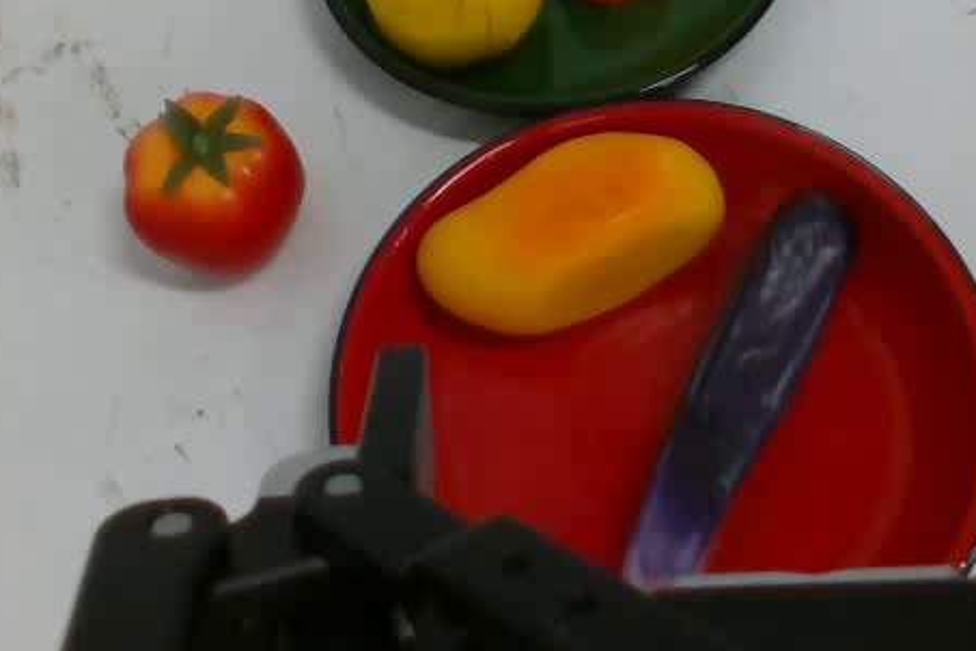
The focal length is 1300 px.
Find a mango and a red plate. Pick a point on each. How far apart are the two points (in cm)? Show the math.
Mango: at (580, 231), depth: about 48.9 cm
Red plate: at (877, 471), depth: about 48.1 cm
Difference in the image plane: about 13.9 cm
Depth difference = 48.9 - 48.1 = 0.8 cm
Total distance = sqrt(difference in the image plane^2 + depth difference^2) = sqrt(13.9^2 + 0.8^2) = 13.9 cm
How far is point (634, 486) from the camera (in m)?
0.489
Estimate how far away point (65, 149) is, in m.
0.597
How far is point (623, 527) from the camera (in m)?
0.482
